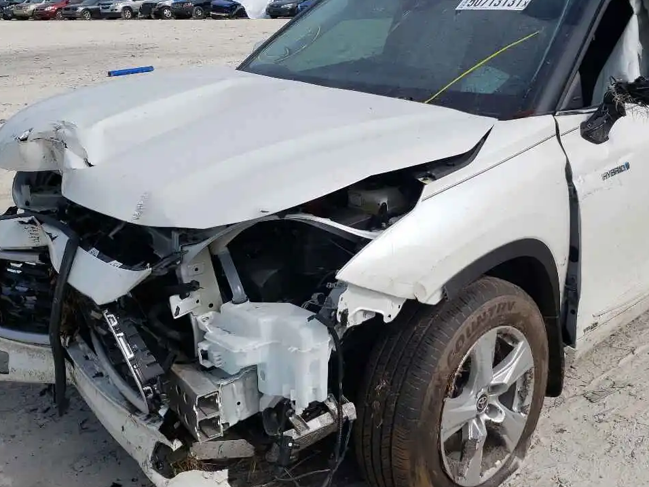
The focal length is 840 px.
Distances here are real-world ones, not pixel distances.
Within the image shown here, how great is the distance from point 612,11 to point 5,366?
118 inches

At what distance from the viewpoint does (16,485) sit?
345 cm

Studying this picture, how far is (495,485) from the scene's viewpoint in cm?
319

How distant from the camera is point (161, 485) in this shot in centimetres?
276

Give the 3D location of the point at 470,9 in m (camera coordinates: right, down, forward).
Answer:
(0.67, -1.07, 3.77)

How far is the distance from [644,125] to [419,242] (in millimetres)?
1457

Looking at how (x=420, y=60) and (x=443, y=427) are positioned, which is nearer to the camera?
(x=443, y=427)

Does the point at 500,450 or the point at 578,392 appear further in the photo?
the point at 578,392

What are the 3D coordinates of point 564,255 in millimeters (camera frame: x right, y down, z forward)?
(941, 46, 3213)

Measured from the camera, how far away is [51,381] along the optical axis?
3.33m

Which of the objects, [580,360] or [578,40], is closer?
[578,40]

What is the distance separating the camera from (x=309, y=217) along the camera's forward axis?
8.87 ft

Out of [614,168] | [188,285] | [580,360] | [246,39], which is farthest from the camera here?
[246,39]

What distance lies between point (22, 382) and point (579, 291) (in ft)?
7.38

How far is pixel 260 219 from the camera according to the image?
8.76 feet

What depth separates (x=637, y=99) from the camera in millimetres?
3312

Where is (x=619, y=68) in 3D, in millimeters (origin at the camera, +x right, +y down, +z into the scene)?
(1292, -765, 3556)

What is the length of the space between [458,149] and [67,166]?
143 cm

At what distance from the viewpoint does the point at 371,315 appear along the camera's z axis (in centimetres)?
265

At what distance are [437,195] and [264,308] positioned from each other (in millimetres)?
685

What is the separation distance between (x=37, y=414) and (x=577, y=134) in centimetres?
271

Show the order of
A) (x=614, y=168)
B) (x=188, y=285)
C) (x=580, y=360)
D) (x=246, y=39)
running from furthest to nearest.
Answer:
(x=246, y=39)
(x=580, y=360)
(x=614, y=168)
(x=188, y=285)

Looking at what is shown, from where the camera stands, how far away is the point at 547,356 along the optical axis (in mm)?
3260
